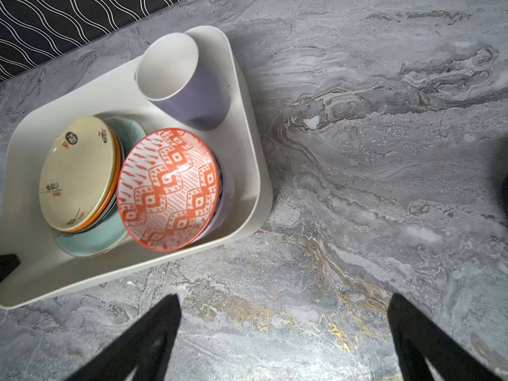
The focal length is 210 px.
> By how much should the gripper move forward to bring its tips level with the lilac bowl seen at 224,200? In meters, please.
I'd say 0.138 m.
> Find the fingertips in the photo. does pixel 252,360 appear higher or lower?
Pixel 252,360 is lower in the photo.
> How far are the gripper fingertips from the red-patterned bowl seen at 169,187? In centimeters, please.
21.1 cm away.
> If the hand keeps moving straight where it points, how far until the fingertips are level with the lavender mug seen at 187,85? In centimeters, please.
The lavender mug seen at 187,85: 19.7 cm.
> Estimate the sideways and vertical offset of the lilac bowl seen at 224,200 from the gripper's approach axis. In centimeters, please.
The in-plane displacement from the gripper axis to the lilac bowl seen at 224,200 amounts to 6.1 cm to the left and 3.1 cm down.
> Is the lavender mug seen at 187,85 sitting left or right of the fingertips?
Looks like left.
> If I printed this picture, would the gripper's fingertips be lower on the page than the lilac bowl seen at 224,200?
Yes.
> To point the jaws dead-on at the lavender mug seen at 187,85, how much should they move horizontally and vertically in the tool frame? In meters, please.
Shift 0.104 m to the left and 0.073 m up.
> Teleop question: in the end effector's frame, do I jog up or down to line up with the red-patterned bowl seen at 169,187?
You'd move down.
